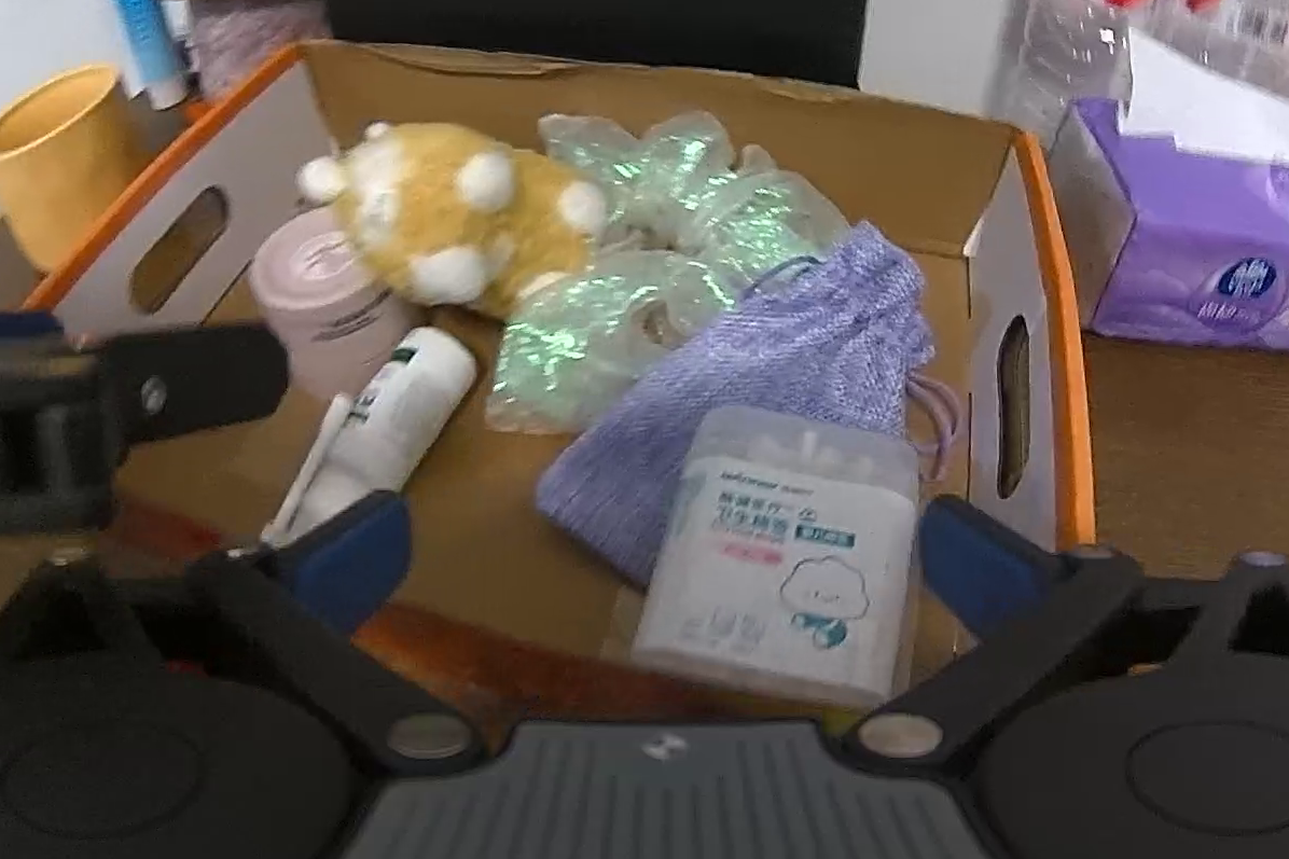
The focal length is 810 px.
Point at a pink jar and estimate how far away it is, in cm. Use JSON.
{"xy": [323, 289], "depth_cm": 25.1}
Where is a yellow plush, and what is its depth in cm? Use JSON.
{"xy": [453, 213], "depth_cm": 22.5}
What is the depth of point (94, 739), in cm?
4.6
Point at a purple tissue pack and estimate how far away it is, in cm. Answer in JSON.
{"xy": [1218, 235], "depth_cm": 25.6}
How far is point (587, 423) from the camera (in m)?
0.249
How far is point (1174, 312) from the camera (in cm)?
28.3
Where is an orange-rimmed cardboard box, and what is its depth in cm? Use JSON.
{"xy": [1062, 289], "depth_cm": 21.6}
